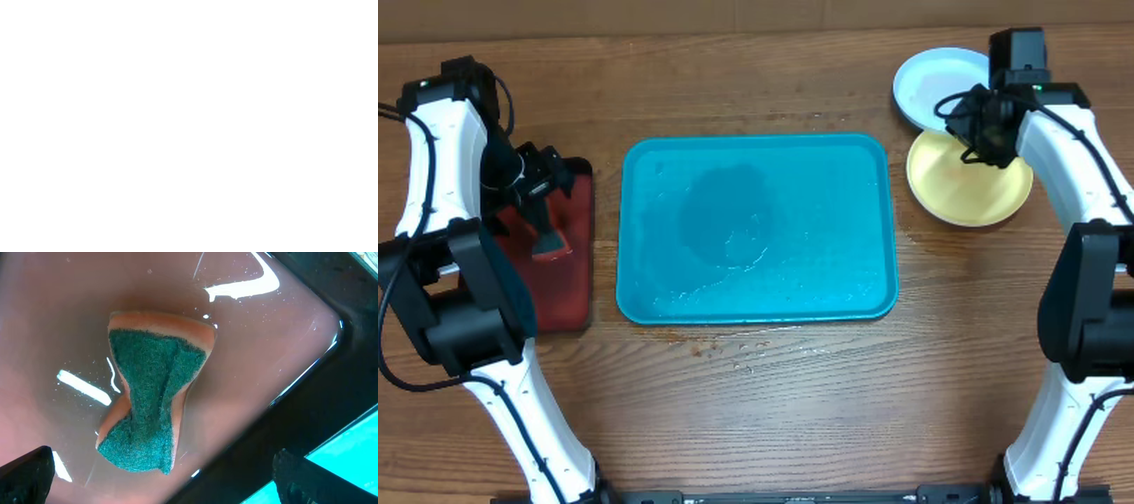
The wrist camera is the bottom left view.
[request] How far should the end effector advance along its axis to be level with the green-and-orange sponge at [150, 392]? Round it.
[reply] About 1in
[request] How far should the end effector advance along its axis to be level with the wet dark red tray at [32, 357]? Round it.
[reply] About 2in
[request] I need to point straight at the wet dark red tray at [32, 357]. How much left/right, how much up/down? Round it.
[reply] Left: 3in, up: 1in
